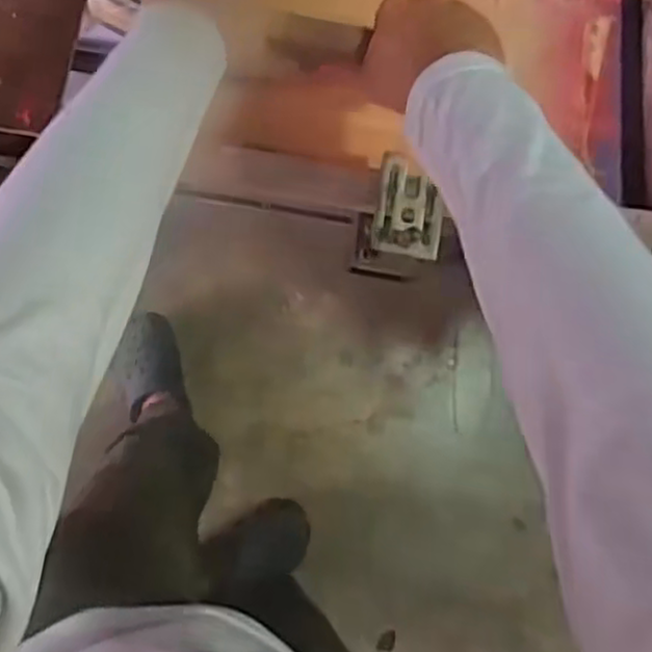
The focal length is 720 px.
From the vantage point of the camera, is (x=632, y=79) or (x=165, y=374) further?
(x=165, y=374)

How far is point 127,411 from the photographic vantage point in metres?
1.438

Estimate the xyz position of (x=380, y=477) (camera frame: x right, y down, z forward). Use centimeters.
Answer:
(9.2, 27.3, 154.0)

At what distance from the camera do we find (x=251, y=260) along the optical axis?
1.429m

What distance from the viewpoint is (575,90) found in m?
0.643

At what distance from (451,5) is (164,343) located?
3.628 ft

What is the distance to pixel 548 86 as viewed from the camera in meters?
0.639

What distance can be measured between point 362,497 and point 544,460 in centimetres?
120.7

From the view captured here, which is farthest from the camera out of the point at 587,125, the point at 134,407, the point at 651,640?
the point at 134,407

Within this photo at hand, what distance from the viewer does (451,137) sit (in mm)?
429

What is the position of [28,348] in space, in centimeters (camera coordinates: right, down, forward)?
(-10.8, 0.8, 25.7)

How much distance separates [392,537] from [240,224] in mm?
660

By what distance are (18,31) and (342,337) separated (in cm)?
101.1

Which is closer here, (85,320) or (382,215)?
(85,320)

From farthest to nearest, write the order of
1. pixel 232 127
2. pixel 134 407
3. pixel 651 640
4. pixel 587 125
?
pixel 134 407 > pixel 587 125 > pixel 232 127 > pixel 651 640

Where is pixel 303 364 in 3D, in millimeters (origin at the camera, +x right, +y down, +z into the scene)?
(-53, 64, 1497)

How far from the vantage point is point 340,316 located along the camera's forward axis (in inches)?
58.94

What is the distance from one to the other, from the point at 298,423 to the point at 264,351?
154 millimetres

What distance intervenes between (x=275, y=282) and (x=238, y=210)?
16.4 cm

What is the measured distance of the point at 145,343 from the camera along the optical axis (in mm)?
1464

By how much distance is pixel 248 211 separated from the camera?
139.3cm

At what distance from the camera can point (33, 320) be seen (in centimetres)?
26.2
